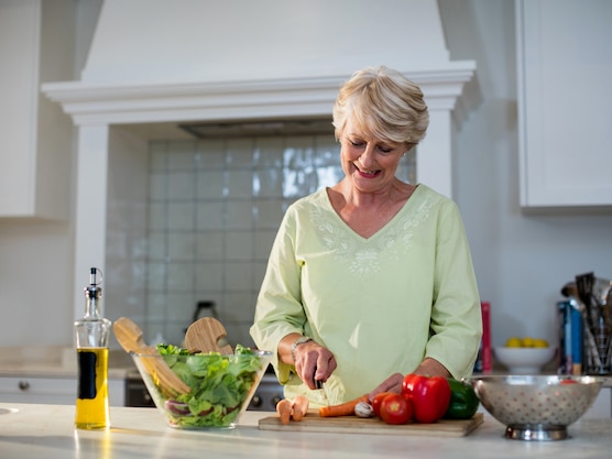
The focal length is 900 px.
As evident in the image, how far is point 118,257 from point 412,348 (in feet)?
6.39

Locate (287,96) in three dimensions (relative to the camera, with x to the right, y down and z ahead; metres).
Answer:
(-0.07, -0.48, 3.29)

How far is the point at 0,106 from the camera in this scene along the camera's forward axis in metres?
3.67

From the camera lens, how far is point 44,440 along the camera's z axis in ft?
4.88

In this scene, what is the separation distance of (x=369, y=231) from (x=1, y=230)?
2521 millimetres

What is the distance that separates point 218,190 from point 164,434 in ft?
8.02

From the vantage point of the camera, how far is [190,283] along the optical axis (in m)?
3.93

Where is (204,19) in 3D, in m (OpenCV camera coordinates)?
(-0.39, -0.80, 3.46)

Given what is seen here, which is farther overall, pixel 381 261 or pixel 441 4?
pixel 441 4

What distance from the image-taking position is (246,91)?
3.30m

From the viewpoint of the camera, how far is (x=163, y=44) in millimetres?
3469

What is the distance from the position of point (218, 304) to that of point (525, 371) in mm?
1343

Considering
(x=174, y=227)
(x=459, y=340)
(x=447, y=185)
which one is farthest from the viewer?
(x=174, y=227)

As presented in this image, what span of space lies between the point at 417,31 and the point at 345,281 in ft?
5.14

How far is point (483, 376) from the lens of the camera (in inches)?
60.2

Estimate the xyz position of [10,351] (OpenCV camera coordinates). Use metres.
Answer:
(-1.28, 0.53, 3.93)

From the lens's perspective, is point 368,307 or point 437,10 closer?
point 368,307

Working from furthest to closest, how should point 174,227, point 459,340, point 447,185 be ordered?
point 174,227, point 447,185, point 459,340

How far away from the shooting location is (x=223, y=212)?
12.8ft

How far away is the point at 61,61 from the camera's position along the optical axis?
3.89 metres

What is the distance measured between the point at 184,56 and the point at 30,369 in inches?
51.1

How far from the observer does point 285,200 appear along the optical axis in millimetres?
3838

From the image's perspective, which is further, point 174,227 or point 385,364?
point 174,227
